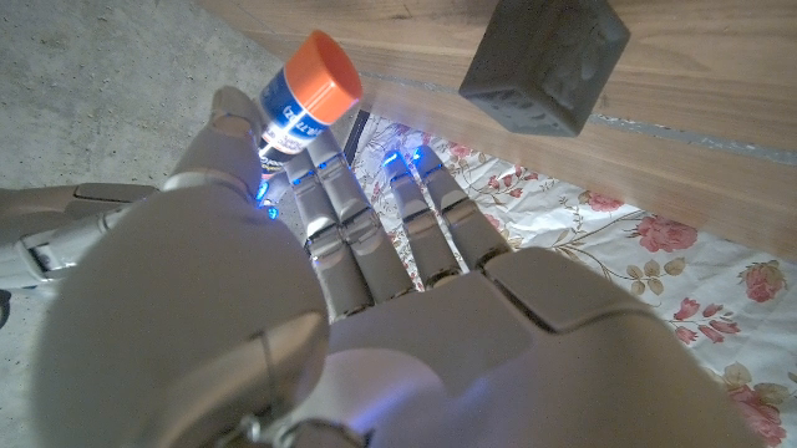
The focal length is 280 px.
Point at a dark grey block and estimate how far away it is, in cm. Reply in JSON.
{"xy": [544, 65], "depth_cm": 13.6}
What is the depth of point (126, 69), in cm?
55.3
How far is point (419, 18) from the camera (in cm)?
23.1
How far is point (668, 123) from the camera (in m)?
0.200
